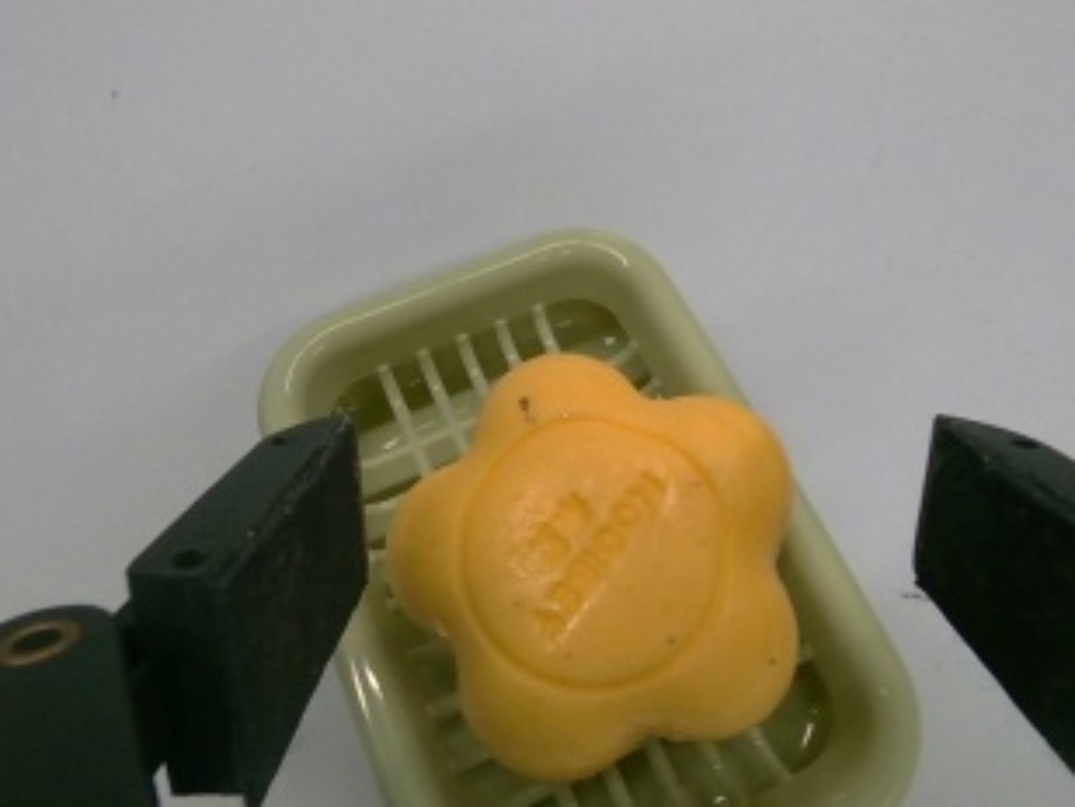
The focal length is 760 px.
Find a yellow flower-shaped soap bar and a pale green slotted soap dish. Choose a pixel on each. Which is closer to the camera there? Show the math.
Yellow flower-shaped soap bar: pixel (582, 547), depth ≈ 10.4 cm
Pale green slotted soap dish: pixel (398, 360), depth ≈ 15.6 cm
Compare the depths: 10.4 < 15.6
Answer: yellow flower-shaped soap bar
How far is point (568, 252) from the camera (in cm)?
15.6
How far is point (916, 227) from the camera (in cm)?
19.8
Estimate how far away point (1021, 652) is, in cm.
8.0
